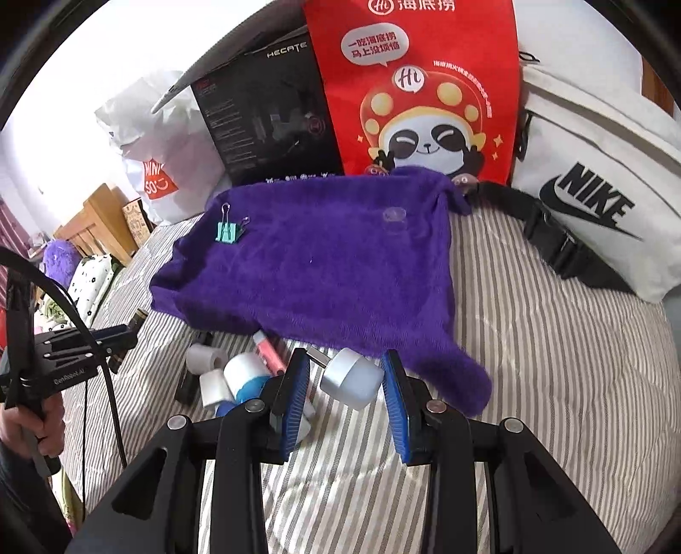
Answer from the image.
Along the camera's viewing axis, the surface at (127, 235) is 70cm out.
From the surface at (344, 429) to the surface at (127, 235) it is 101cm.
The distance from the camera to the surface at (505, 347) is 18cm.
